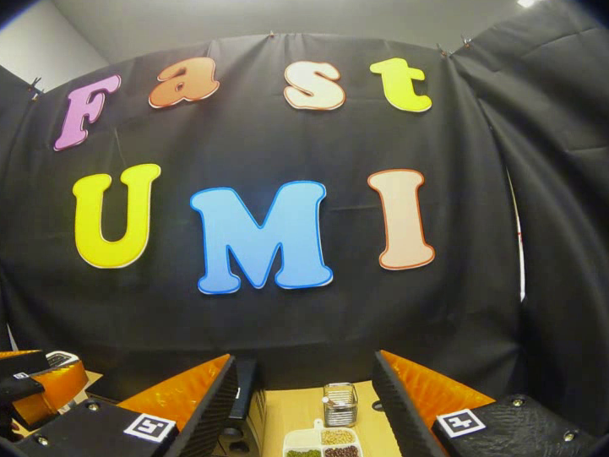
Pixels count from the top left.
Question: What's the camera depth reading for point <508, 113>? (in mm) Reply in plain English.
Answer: About 621 mm.

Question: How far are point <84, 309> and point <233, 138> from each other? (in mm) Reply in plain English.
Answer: Somewhere around 732 mm.

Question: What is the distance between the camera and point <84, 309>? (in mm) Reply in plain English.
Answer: Depth: 585 mm.

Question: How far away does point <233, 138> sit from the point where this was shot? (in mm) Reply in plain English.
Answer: Around 668 mm.

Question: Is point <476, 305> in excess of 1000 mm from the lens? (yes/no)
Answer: no

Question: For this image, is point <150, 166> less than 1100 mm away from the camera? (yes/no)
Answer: yes

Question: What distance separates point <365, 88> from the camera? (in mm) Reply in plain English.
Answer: The camera is 713 mm from point <365, 88>.

